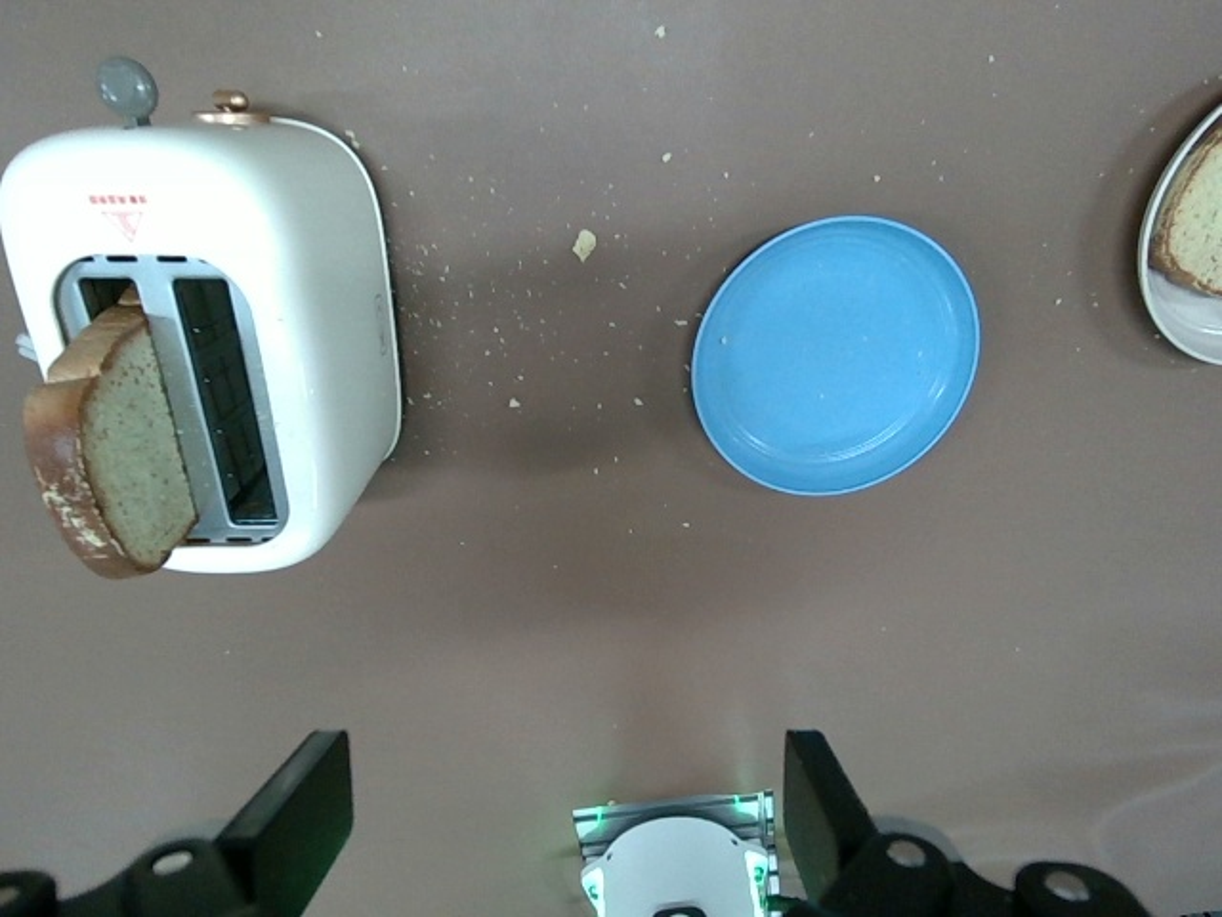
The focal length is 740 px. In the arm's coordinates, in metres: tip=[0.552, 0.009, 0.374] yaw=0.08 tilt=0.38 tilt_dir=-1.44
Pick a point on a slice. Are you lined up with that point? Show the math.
Slice: pixel (104, 453)
Going straight down, the gripper lands at: (588, 306)
Offset right in the image: about -0.199 m
Offset up in the image: about 0.000 m
Image right, in the arm's axes = (cos(yaw), sin(yaw)) = (cos(0.08), sin(0.08)) = (0.997, 0.080)
Image up, in the arm's axes = (-sin(yaw), cos(yaw)) = (-0.080, 0.997)
Move = offset right * image right + offset up * image up = -0.199 * (0.997, 0.080) + 0.000 * (-0.080, 0.997) = (-0.198, -0.016) m
New position = tip + move = (0.552, 0.009) + (-0.198, -0.016) = (0.354, -0.007) m
Length of the move = sqrt((-0.198)^2 + (-0.016)^2) = 0.199 m
Lined up (within 0.02 m)? 0.199 >= 0.02, so no
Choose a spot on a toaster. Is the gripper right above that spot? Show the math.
Toaster: pixel (239, 218)
Going straight down, the gripper lands at: (588, 306)
Offset right in the image: about -0.149 m
Offset up in the image: about 0.083 m
Image right, in the arm's axes = (cos(yaw), sin(yaw)) = (cos(0.08), sin(0.08)) = (0.997, 0.080)
Image up, in the arm's axes = (-sin(yaw), cos(yaw)) = (-0.080, 0.997)
Move = offset right * image right + offset up * image up = -0.149 * (0.997, 0.080) + 0.083 * (-0.080, 0.997) = (-0.155, 0.071) m
New position = tip + move = (0.552, 0.009) + (-0.155, 0.071) = (0.397, 0.080) m
Length of the move = sqrt((-0.155)^2 + 0.071^2) = 0.170 m
Lined up (within 0.02 m)? 0.170 >= 0.02, so no
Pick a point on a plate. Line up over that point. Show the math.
Plate: pixel (837, 344)
Going straight down, the gripper lands at: (588, 306)
Offset right in the image: about 0.173 m
Offset up in the image: about -0.031 m
Image right, in the arm's axes = (cos(yaw), sin(yaw)) = (cos(0.08), sin(0.08)) = (0.997, 0.080)
Image up, in the arm's axes = (-sin(yaw), cos(yaw)) = (-0.080, 0.997)
Move = offset right * image right + offset up * image up = 0.173 * (0.997, 0.080) + (-0.031) * (-0.080, 0.997) = (0.175, -0.017) m
New position = tip + move = (0.552, 0.009) + (0.175, -0.017) = (0.727, -0.008) m
Length of the move = sqrt(0.175^2 + (-0.017)^2) = 0.176 m
Lined up to begin with (within 0.02 m)? 0.176 >= 0.02, so no
